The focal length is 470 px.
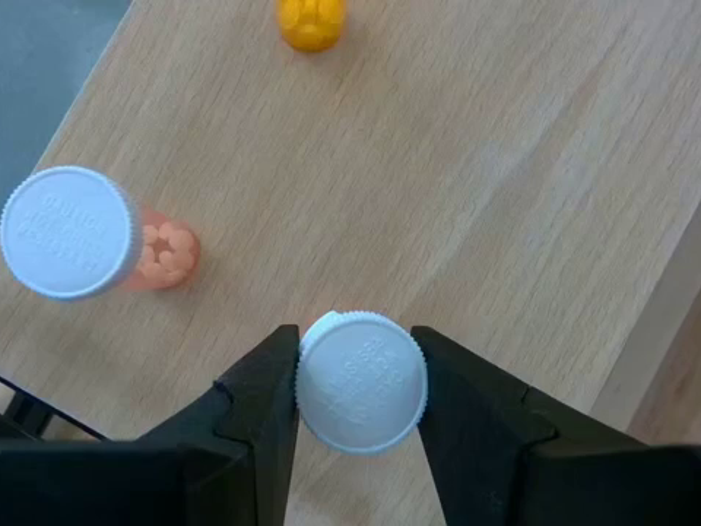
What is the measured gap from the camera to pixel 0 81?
1116 millimetres

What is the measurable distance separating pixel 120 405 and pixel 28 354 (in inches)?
1.33

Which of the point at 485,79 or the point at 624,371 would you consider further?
the point at 624,371

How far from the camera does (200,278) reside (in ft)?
0.475

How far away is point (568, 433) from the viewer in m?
0.063

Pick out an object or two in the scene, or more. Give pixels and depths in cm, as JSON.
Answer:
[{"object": "white cap", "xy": [359, 382], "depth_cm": 8.6}]

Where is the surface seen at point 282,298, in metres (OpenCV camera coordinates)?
(-0.021, 0.011, 0.145)

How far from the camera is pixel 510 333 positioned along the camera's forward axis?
0.150m

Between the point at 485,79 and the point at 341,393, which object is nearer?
the point at 341,393

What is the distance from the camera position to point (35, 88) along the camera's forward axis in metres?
1.120

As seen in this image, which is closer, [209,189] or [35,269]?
[35,269]

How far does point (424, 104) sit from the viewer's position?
0.151 m

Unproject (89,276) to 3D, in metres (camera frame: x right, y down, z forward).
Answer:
(-0.050, 0.003, 0.087)

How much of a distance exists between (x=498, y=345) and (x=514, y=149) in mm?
61

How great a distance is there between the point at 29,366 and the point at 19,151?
4.090 ft

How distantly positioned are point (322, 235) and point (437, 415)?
7.4 centimetres

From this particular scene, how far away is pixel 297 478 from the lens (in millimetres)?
148

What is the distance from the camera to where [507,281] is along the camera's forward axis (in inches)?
5.92
